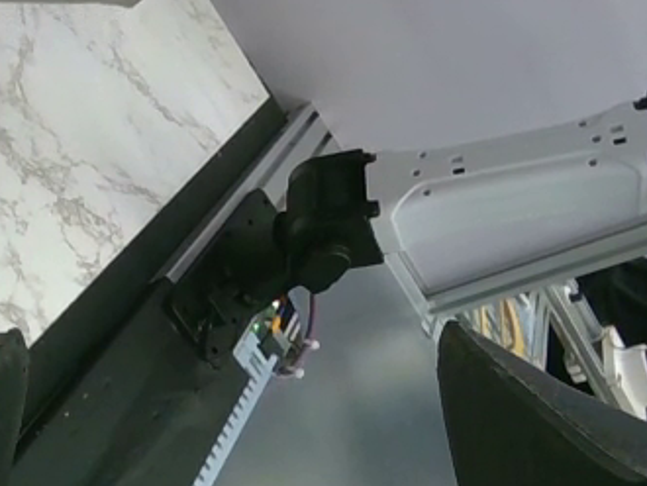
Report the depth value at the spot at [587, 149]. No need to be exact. The estimated depth of the spot at [587, 149] from the camera is 52 cm.
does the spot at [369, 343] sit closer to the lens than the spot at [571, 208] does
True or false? false
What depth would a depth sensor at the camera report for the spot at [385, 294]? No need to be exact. Seen from the camera, the spot at [385, 294] lies at a depth of 89 cm.
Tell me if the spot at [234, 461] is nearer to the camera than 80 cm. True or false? true
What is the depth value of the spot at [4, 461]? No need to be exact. The picture puts the spot at [4, 461] at a depth of 13 cm.
